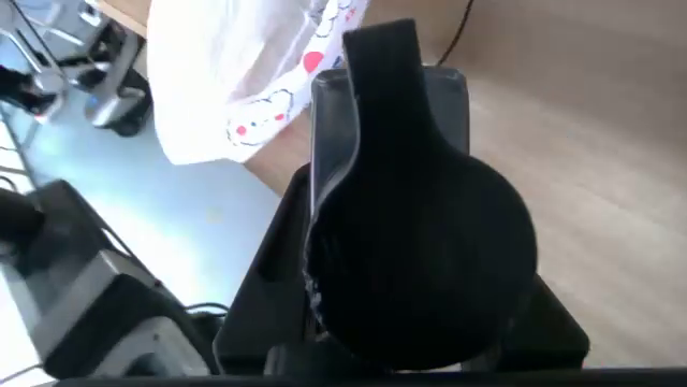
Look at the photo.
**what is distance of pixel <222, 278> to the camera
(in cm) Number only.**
154.9

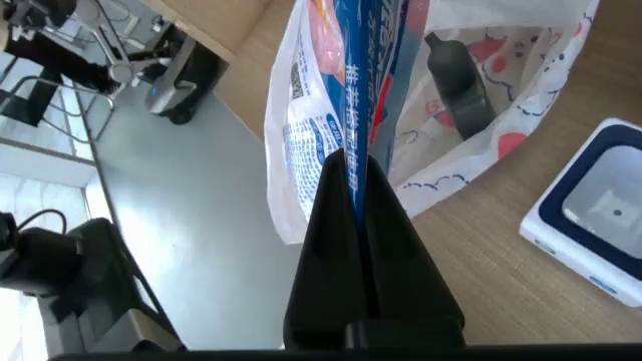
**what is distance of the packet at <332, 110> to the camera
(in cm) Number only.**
11.2

